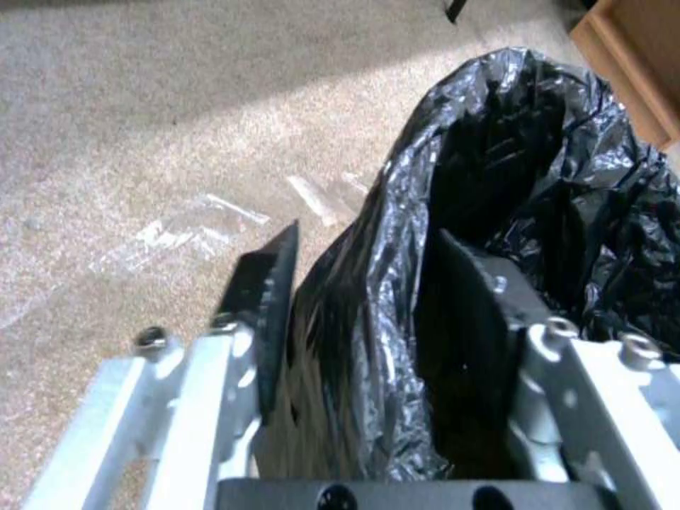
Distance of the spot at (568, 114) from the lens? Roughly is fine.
7 inches

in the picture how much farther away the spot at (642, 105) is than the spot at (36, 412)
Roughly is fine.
27 inches

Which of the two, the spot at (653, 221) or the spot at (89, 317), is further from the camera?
The spot at (89, 317)

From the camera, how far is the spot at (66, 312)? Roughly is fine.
13 inches

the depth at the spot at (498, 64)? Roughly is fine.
6 inches

